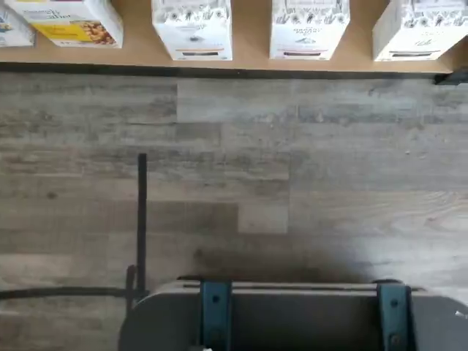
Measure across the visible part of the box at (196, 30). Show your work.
Real size ~ 12.5 cm
Edge pixels: (156, 30), (231, 30)
Size in pixels = 231 - 156 = 75 px
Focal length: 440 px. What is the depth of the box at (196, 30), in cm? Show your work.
Depth = focal length * real size / size in pixels = 440 * 12.5 / 75 = 73.3 cm
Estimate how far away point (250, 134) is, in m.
0.948
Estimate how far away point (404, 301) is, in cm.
57.1
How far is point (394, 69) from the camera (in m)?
0.875
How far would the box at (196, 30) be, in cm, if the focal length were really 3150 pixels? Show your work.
Depth = focal length * real size / size in pixels = 3150 * 12.5 / 75 = 525.0 cm
